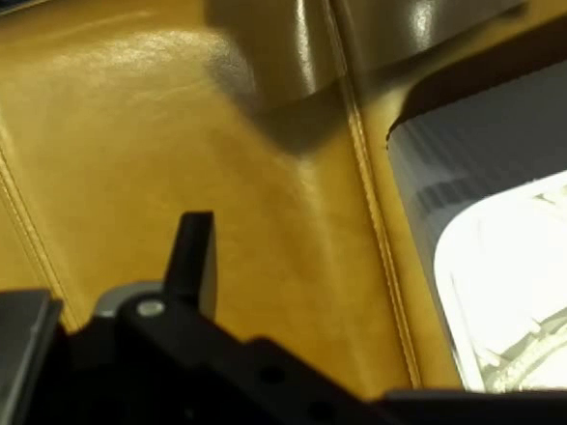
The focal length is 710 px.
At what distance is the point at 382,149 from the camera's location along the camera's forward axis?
1.386 feet

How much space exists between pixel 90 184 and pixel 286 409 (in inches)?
14.60

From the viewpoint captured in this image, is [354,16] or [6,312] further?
[354,16]

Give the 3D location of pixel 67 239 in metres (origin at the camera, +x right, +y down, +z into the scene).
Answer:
(-0.137, 0.016, 0.450)

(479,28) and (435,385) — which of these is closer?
(479,28)

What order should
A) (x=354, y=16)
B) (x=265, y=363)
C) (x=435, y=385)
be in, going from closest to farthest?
(x=265, y=363) < (x=354, y=16) < (x=435, y=385)

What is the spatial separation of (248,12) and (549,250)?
23.0cm

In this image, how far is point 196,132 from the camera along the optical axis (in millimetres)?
421

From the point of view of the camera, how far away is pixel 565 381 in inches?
18.24

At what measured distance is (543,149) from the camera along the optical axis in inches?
11.38

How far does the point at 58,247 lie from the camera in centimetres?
45.2

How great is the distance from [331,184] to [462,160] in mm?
131

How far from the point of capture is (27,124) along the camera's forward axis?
16.57 inches

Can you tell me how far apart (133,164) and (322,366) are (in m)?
0.182

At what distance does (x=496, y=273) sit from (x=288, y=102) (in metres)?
0.166

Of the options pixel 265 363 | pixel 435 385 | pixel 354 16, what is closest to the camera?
pixel 265 363

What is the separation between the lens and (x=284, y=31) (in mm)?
397

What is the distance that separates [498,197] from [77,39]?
26.2cm

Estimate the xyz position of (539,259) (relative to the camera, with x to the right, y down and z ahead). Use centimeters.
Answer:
(15.6, 2.8, 43.5)

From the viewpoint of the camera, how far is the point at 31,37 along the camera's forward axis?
0.408 metres

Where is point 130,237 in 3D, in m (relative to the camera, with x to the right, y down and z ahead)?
(-0.096, 0.015, 0.448)

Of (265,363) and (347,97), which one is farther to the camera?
(347,97)

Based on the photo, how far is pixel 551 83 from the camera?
0.372 metres
